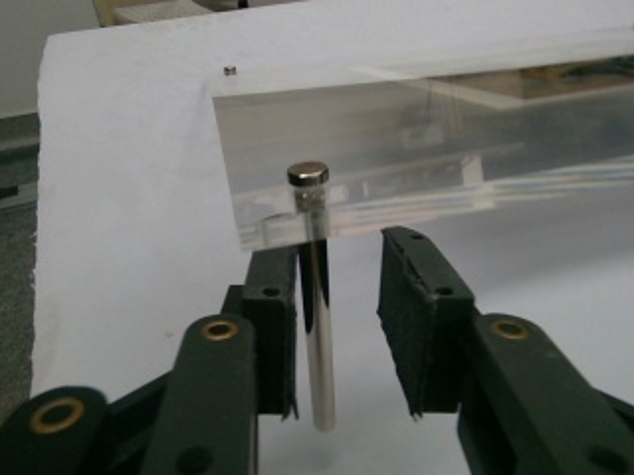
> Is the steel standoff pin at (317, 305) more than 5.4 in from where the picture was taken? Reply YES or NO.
NO.
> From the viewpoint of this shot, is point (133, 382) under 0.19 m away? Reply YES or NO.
YES.
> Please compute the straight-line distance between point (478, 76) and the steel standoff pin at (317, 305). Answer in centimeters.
26.1
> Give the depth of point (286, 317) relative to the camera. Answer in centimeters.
7.7
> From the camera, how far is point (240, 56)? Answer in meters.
0.316
